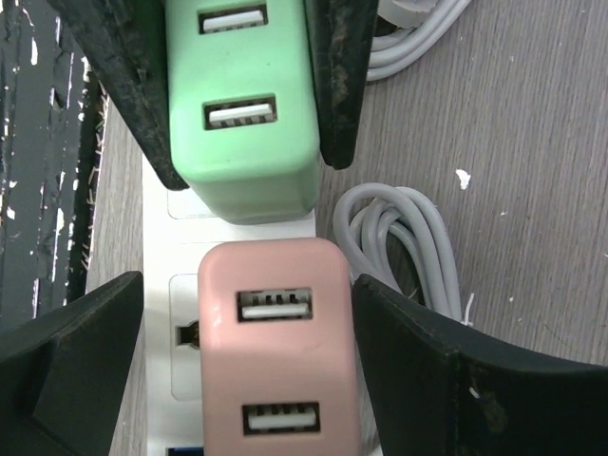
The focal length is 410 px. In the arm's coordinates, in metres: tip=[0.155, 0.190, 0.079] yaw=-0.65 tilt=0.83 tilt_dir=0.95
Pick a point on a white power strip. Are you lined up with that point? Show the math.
White power strip: pixel (182, 230)
Spot straight below the gripper: (244, 282)
Offset right in the image: about -0.015 m
Offset up in the image: about 0.020 m
Image right, in the arm's axes = (cos(yaw), sin(yaw)) = (cos(-0.65), sin(-0.65)) = (0.796, -0.605)
Image up, in the arm's axes = (-sin(yaw), cos(yaw)) = (0.605, 0.796)
Move = offset right * image right + offset up * image up = -0.015 * (0.796, -0.605) + 0.020 * (0.605, 0.796) = (0.000, 0.025) m
Target = tip + move = (0.155, 0.190) + (0.000, 0.025) = (0.155, 0.215) m
Length of the move = sqrt(0.000^2 + 0.025^2) = 0.025 m
Lined up (within 0.02 m)? 0.025 >= 0.02, so no
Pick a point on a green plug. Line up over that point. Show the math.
Green plug: pixel (244, 127)
Spot straight below the gripper: (244, 282)
Offset right in the image: about 0.005 m
Offset up in the image: about 0.039 m
Image right, in the arm's axes = (cos(yaw), sin(yaw)) = (cos(-0.65), sin(-0.65)) = (0.796, -0.605)
Image up, in the arm's axes = (-sin(yaw), cos(yaw)) = (0.605, 0.796)
Move = offset right * image right + offset up * image up = 0.005 * (0.796, -0.605) + 0.039 * (0.605, 0.796) = (0.028, 0.028) m
Target = tip + move = (0.155, 0.190) + (0.028, 0.028) = (0.183, 0.218) m
Length of the move = sqrt(0.028^2 + 0.028^2) = 0.040 m
Lined up already (within 0.02 m)? 0.040 >= 0.02, so no
